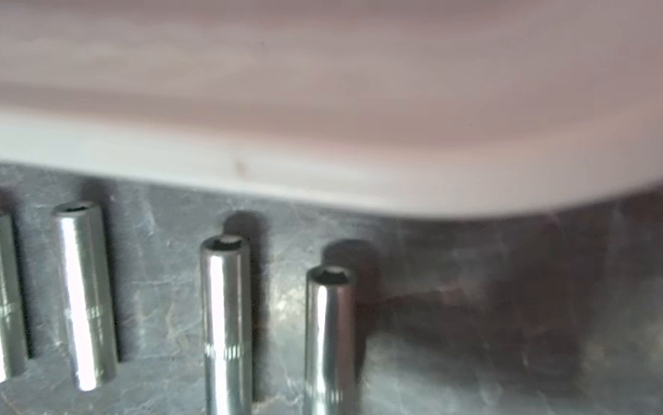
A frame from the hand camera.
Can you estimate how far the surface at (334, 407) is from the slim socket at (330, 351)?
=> 14mm
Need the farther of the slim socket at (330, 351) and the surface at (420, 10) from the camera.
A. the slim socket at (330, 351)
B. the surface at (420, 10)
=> A. the slim socket at (330, 351)
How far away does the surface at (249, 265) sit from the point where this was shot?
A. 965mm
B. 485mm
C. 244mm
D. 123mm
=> D. 123mm
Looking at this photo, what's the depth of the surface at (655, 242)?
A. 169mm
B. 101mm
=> B. 101mm
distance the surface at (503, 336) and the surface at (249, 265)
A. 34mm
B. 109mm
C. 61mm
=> C. 61mm
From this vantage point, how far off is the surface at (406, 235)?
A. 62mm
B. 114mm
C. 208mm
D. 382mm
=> B. 114mm
